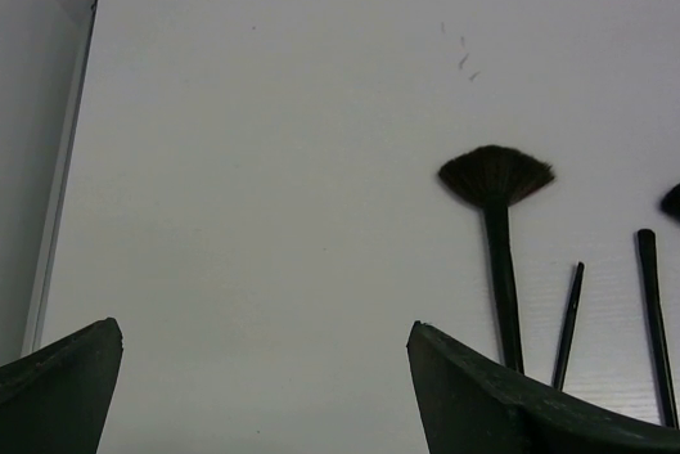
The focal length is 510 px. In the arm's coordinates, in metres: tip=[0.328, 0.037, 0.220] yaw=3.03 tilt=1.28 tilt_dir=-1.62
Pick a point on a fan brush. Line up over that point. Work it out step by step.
Fan brush: at (495, 180)
Going straight down, the gripper lands at: (337, 418)
Gap right in the image ≈ 0.126 m
Gap up in the image ≈ 0.162 m
Image right, in the arm's axes = (cos(yaw), sin(yaw)) = (cos(3.03), sin(3.03)) = (-0.994, 0.111)
Image up, in the arm's axes = (-sin(yaw), cos(yaw)) = (-0.111, -0.994)
Move = gap right × image right + gap up × image up = 0.126 × (-0.994, 0.111) + 0.162 × (-0.111, -0.994) = (-0.143, -0.147) m
Goal = tip + move = (0.328, 0.037) + (-0.143, -0.147) = (0.185, -0.110) m
Length of the move = √((-0.143)² + (-0.147)²) = 0.205 m
Lined up before the move (within 0.02 m)? 0.205 ≥ 0.02, so no
